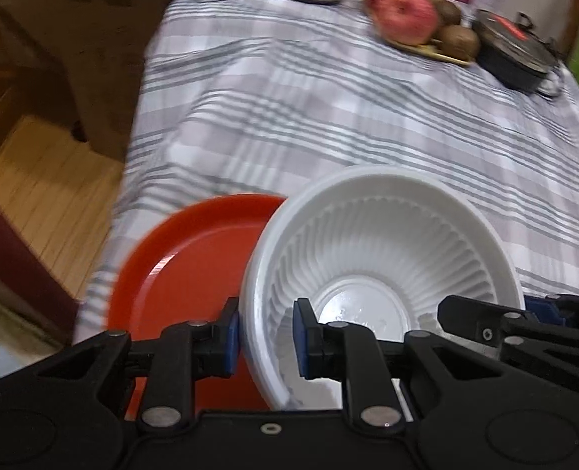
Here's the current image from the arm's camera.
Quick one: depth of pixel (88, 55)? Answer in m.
0.679 meters.
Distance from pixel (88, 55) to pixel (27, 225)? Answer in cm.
49.2 centimeters.
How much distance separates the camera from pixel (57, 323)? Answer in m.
0.321 meters.
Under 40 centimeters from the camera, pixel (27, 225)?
No.
